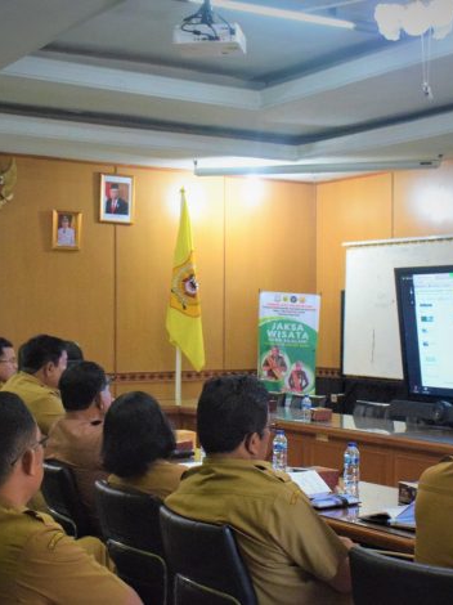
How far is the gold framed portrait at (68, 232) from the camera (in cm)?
808.6
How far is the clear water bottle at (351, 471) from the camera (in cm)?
375.2
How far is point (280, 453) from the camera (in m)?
4.39
